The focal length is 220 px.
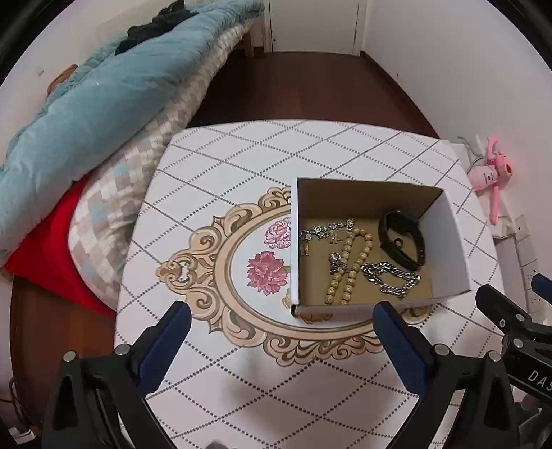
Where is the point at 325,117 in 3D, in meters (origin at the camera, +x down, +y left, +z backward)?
(-0.578, -0.260, -1.069)

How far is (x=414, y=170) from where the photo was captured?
30.1 cm

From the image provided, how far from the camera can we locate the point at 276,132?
0.348 metres

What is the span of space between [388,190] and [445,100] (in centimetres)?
110.2

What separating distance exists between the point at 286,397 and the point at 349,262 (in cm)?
16.3

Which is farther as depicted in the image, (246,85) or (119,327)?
(246,85)

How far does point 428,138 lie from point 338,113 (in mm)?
867

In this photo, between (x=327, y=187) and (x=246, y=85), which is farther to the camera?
(x=246, y=85)

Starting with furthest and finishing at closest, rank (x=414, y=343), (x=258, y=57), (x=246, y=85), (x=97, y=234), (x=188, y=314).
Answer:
(x=258, y=57) → (x=246, y=85) → (x=97, y=234) → (x=188, y=314) → (x=414, y=343)

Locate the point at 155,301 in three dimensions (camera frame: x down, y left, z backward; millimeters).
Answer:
(90, 144, -224)

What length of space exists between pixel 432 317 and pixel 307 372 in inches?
6.36

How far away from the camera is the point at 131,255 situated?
254mm

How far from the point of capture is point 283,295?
225mm

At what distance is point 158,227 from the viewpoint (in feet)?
0.893

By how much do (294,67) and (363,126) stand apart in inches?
59.99

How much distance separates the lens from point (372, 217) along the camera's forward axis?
25.4cm

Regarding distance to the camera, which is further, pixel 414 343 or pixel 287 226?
pixel 287 226

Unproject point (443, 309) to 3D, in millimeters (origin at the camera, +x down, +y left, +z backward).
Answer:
(101, -208, -199)

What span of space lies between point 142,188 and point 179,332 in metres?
0.334

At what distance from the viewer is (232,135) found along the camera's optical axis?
0.351 metres

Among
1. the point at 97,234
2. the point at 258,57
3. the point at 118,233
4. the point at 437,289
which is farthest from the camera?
the point at 258,57

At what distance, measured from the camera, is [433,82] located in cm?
79.1

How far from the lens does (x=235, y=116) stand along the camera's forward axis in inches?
43.36
